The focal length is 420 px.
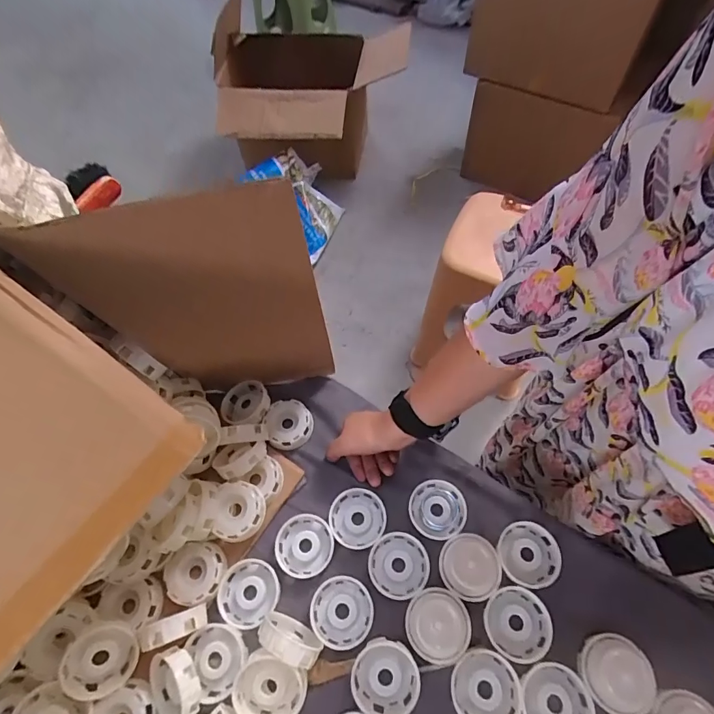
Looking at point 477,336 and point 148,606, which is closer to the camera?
point 477,336

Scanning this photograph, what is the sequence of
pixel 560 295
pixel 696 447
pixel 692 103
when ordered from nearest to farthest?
pixel 692 103
pixel 696 447
pixel 560 295

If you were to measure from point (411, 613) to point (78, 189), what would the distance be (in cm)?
74.6

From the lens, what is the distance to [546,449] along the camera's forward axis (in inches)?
20.55

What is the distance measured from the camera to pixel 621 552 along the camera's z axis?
1.524 feet

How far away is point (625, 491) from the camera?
1.262ft

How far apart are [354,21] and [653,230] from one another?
105.6 cm

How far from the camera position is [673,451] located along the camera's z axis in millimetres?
252

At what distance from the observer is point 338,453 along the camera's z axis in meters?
0.474

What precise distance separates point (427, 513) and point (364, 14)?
1.055m

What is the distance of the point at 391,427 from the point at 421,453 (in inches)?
3.11

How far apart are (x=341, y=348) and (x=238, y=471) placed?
792mm

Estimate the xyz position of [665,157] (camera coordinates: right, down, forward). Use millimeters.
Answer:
(158, -102, 215)

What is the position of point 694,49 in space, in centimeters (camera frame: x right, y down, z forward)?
(16.0, -14.5, 19.9)

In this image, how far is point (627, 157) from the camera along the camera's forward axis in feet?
0.754

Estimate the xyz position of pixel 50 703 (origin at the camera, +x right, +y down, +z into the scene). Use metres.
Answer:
(-0.276, 0.311, 0.379)

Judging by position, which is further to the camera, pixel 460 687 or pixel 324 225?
pixel 324 225

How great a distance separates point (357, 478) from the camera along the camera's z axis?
48.6 centimetres

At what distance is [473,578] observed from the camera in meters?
0.416

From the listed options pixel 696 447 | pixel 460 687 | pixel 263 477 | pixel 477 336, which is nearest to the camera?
pixel 696 447

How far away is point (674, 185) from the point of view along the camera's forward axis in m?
0.215

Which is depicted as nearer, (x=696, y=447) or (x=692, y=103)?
(x=692, y=103)

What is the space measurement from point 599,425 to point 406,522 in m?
0.226
